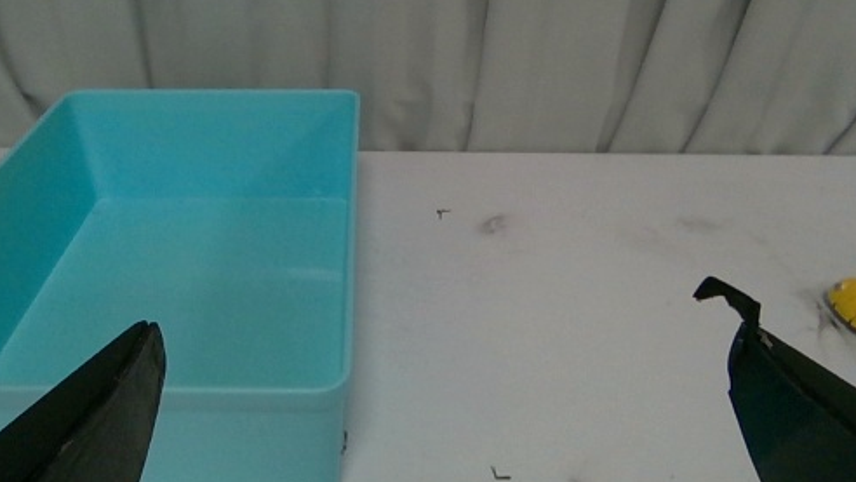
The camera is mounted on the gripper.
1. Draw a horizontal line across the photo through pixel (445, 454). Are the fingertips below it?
No.
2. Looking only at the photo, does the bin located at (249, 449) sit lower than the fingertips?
Yes.
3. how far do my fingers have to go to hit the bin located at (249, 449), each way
Measured from the fingertips in the gripper frame, the bin lies 6.4cm to the left, 19.8cm down and 13.8cm forward.
